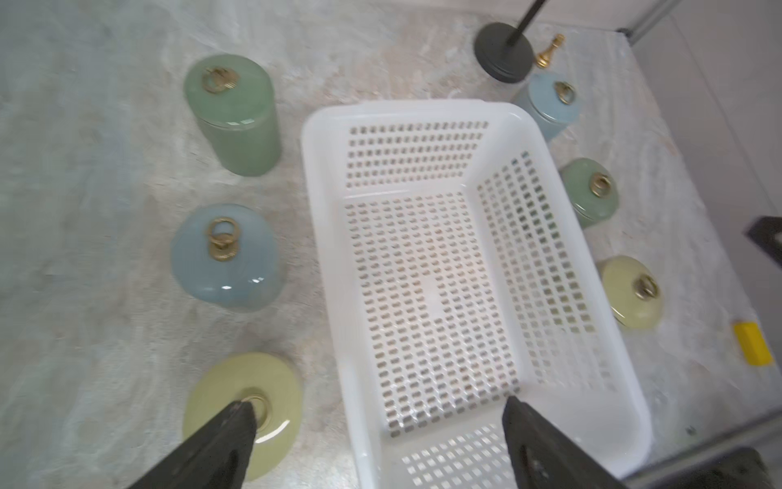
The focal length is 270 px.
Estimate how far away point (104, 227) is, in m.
0.28
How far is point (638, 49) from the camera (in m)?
0.58
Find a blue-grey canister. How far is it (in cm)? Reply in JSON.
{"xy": [547, 97], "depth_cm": 35.3}
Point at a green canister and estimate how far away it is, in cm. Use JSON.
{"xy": [229, 90], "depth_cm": 24.7}
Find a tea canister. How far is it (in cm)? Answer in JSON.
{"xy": [226, 269], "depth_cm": 21.1}
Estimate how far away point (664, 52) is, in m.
0.60
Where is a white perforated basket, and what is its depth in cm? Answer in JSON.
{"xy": [471, 316], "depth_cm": 33.9}
